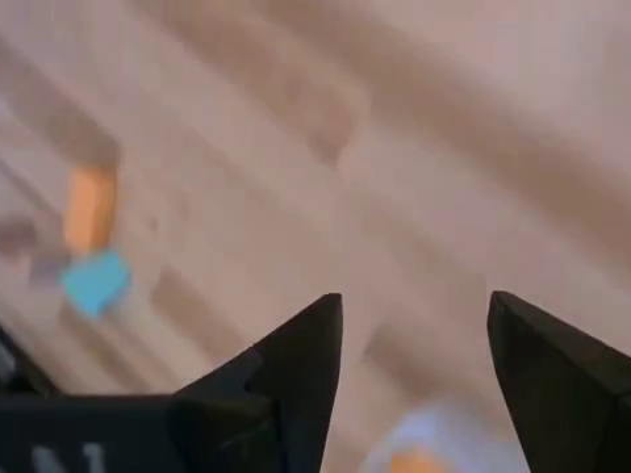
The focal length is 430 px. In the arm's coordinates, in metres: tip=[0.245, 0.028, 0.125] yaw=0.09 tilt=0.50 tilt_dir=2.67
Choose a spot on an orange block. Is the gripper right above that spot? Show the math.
Orange block: pixel (88, 218)
Where the gripper would land: (497, 251)
Gap right in the image ~ -0.295 m
Gap up in the image ~ 0.013 m
Image right, in the arm's axes = (cos(yaw), sin(yaw)) = (cos(0.09), sin(0.09)) = (0.996, 0.090)
Image up, in the arm's axes = (-sin(yaw), cos(yaw)) = (-0.090, 0.996)
Move = gap right * image right + gap up * image up = -0.295 * (0.996, 0.090) + 0.013 * (-0.090, 0.996) = (-0.295, -0.014) m
Goal = tip + move = (0.245, 0.028) + (-0.295, -0.014) = (-0.050, 0.014) m
Length of the move = sqrt((-0.295)**2 + (-0.014)**2) = 0.295 m
Lined up (within 0.02 m)? 0.295 >= 0.02, so no
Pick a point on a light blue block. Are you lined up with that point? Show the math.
Light blue block: pixel (97, 277)
Where the gripper would land: (497, 251)
Gap right in the image ~ -0.291 m
Gap up in the image ~ -0.032 m
Image right, in the arm's axes = (cos(yaw), sin(yaw)) = (cos(0.09), sin(0.09)) = (0.996, 0.090)
Image up, in the arm's axes = (-sin(yaw), cos(yaw)) = (-0.090, 0.996)
Move = gap right * image right + gap up * image up = -0.291 * (0.996, 0.090) + (-0.032) * (-0.090, 0.996) = (-0.287, -0.058) m
Goal = tip + move = (0.245, 0.028) + (-0.287, -0.058) = (-0.042, -0.030) m
Length of the move = sqrt((-0.287)**2 + (-0.058)**2) = 0.293 m
Lined up (within 0.02 m)? 0.293 >= 0.02, so no
